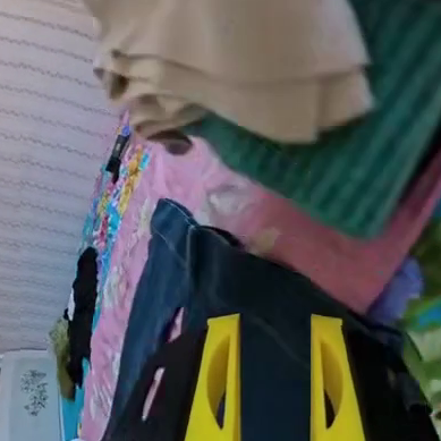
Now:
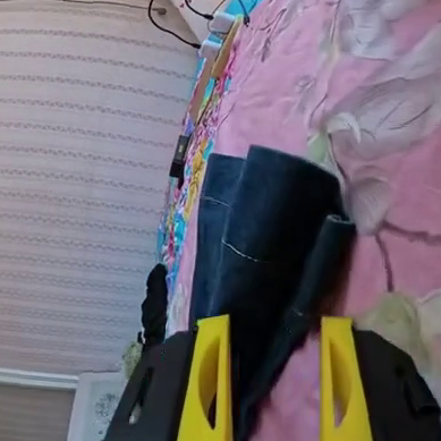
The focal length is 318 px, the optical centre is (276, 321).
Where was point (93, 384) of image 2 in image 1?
[18, 362]
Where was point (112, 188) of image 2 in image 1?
[48, 173]
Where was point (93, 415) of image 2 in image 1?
[18, 392]
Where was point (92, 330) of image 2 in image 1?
[19, 308]
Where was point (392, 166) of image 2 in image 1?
[226, 223]
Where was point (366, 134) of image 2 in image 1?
[221, 207]
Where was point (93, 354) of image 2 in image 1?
[19, 332]
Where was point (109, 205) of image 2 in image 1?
[43, 189]
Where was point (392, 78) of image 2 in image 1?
[233, 183]
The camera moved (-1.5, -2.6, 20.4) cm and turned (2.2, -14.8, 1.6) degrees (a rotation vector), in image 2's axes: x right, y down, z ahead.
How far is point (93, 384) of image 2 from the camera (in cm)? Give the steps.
Same point in image 1: (18, 362)
Lens distortion: too large to triangulate
Estimated depth ~ 178.5 cm
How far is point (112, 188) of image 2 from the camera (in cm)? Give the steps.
Same point in image 1: (48, 173)
Lens distortion: too large to triangulate
Estimated depth ~ 134.5 cm
